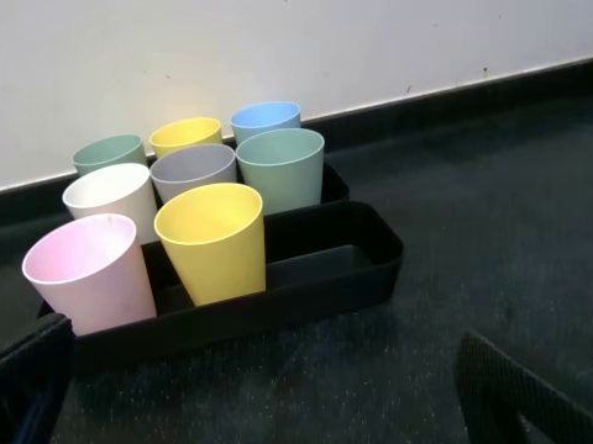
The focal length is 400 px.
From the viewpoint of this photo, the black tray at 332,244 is 34 centimetres away.
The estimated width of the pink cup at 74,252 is 7 centimetres.
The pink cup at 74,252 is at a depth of 29 centimetres.
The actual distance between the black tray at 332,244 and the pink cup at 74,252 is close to 21 centimetres.
